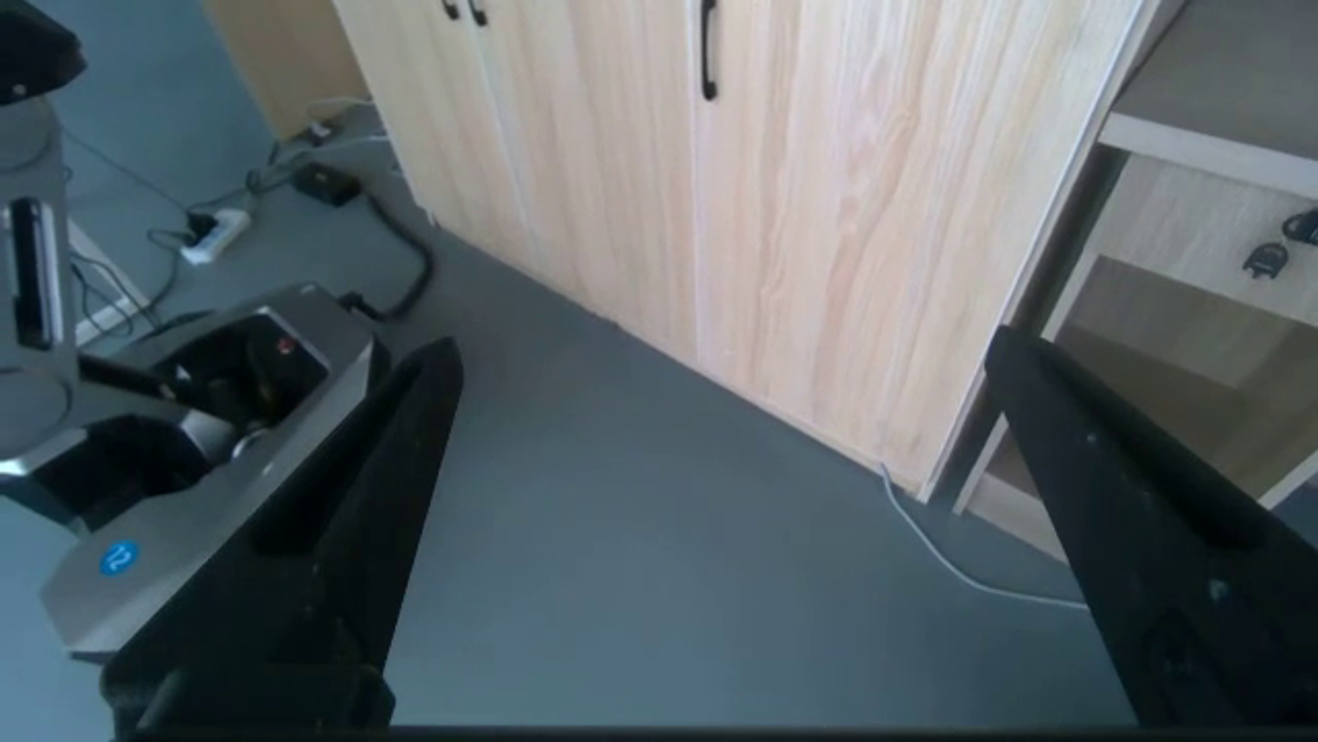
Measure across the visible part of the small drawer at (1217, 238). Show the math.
True size ~ 9.7 cm
Endpoints: (1201, 286), (1236, 183)
Size in pixels = sqrt((1236 - 1201)**2 + (286 - 183)**2) = 109 px
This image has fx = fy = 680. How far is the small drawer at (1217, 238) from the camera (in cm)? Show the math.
Distance = focal length * true size / size in pixels = 680 * 9.7 / 109 = 60.5 cm
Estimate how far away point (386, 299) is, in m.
1.376
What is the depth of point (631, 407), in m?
1.214
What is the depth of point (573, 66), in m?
0.913
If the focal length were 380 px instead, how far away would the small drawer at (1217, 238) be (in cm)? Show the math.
Distance = focal length * true size / size in pixels = 380 * 9.7 / 109 = 33.8 cm
